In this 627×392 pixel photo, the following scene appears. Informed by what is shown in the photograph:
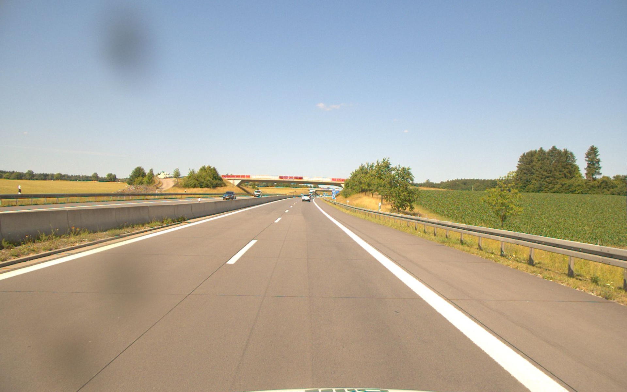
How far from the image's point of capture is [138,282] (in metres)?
8.94

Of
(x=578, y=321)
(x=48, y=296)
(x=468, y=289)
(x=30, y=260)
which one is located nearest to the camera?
(x=578, y=321)

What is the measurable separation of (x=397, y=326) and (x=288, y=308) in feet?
5.35

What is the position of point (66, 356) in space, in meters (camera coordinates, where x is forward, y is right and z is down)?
(4.90, -2.34, 1.45)

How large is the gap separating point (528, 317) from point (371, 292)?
2.43 m

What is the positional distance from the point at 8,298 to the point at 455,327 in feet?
19.9

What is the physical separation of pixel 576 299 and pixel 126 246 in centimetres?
1129

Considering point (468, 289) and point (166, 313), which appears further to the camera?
point (468, 289)

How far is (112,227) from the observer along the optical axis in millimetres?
19244

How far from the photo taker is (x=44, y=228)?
15.0m

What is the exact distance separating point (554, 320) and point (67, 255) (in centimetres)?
1034

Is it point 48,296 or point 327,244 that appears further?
point 327,244

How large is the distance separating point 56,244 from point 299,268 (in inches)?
278

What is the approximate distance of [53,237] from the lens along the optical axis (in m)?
14.6

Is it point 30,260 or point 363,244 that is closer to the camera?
point 30,260

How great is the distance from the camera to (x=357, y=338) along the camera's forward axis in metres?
5.72

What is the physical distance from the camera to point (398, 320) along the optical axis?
6.57 m

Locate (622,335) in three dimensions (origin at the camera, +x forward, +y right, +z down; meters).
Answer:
(5.98, 3.44, 1.54)

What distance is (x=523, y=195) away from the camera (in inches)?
1470

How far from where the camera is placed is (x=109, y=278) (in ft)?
30.3

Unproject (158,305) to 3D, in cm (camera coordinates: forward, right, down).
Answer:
(725, -220, 148)

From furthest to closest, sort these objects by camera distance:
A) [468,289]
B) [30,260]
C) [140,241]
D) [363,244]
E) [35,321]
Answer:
[363,244], [140,241], [30,260], [468,289], [35,321]

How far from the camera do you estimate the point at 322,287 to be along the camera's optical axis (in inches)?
346
